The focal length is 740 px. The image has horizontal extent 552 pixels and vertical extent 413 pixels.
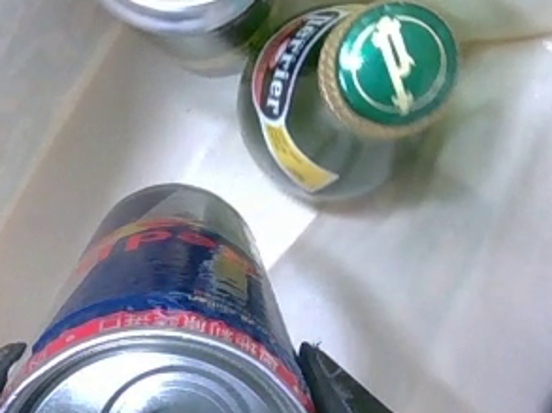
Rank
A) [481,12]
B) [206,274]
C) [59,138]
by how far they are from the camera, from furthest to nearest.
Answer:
[59,138], [481,12], [206,274]

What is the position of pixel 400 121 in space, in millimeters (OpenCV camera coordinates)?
(25, -17, 160)

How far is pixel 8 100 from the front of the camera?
0.890ft

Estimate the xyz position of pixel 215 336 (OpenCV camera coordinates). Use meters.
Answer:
(-0.009, 0.019, 0.105)

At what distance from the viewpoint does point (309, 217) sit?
34.3 cm

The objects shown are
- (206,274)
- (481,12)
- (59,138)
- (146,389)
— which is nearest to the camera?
(146,389)

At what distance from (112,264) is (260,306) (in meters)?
0.029

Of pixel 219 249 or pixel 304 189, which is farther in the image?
pixel 304 189

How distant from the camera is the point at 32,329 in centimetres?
34.1

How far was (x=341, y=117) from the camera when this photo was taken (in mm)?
167

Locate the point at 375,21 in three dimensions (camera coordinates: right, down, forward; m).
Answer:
(0.020, -0.037, 0.157)

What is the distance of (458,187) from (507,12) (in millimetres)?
53

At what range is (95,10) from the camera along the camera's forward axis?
29.6 centimetres

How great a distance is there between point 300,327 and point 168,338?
0.187 meters

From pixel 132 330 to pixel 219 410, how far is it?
0.017m

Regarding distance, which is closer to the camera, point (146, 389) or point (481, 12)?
point (146, 389)

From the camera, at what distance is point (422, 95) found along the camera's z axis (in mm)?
159

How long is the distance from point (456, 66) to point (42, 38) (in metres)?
0.163

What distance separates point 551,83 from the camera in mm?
183

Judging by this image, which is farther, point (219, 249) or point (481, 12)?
point (481, 12)

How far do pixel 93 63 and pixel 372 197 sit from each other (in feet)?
0.445

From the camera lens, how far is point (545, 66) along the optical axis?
0.638ft

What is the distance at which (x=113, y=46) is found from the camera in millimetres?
333
